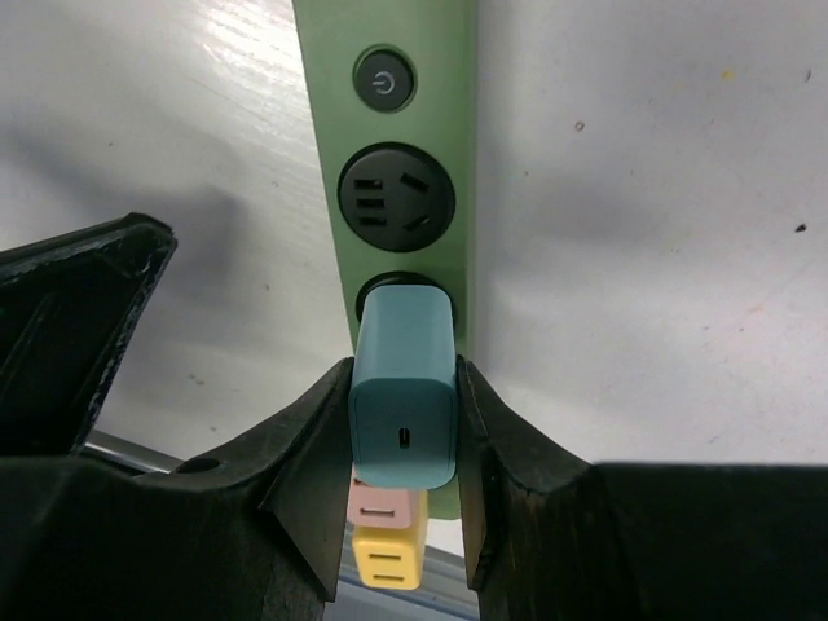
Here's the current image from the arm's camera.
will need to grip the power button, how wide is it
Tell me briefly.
Roughly 1.5 cm.
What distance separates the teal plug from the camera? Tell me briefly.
About 12.8 cm from the camera.
